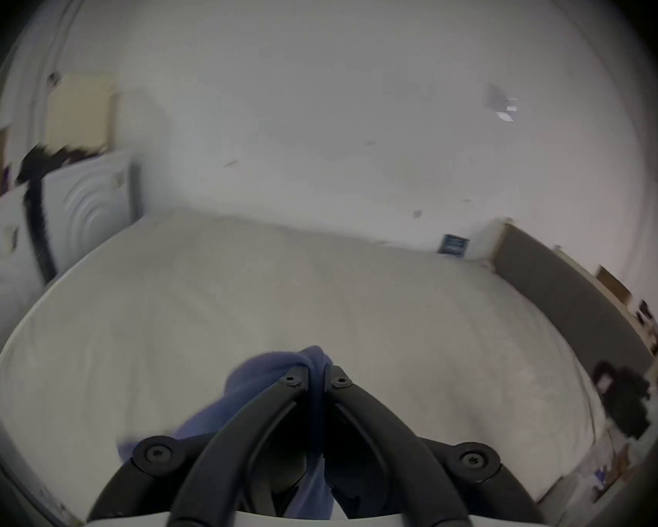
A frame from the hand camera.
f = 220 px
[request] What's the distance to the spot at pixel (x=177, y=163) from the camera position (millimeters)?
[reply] 908
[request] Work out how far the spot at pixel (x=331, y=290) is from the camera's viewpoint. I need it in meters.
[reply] 0.649
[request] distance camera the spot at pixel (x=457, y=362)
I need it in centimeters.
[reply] 47.1
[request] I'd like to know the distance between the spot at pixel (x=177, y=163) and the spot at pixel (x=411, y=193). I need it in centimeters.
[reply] 123.9
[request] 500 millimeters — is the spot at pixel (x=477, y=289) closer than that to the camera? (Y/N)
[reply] N
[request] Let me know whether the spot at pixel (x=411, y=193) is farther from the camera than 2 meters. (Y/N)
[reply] N
